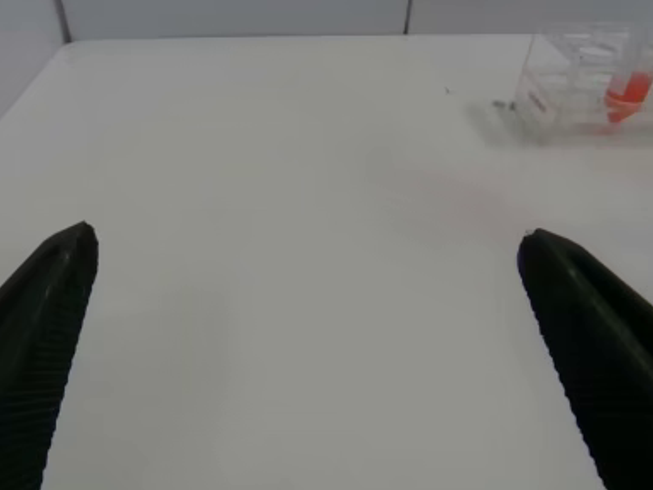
1. Going by depth from the camera, is the spot at pixel (227, 104) the nearer one relative to the spot at pixel (533, 325)?
No.
2. Who's closer to the camera, the spot at pixel (376, 97) or the spot at pixel (34, 376)?
The spot at pixel (34, 376).
3. Could you check which is nearer to the camera, the spot at pixel (45, 172) or the spot at pixel (182, 118)?
The spot at pixel (45, 172).
4. How much distance separates the camera from the spot at pixel (221, 312)? Roughly is fine. Say it as you would aloud.
Thirty-one centimetres.
